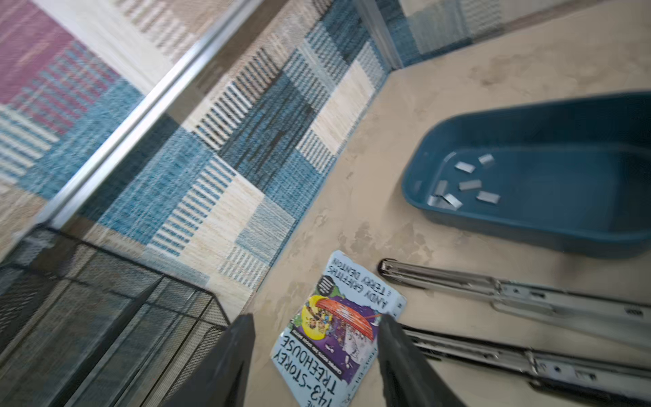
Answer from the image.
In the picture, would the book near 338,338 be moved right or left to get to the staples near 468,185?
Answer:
right
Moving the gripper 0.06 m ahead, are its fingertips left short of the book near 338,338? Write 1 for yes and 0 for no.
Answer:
1
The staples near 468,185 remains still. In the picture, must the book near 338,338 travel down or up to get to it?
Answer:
up
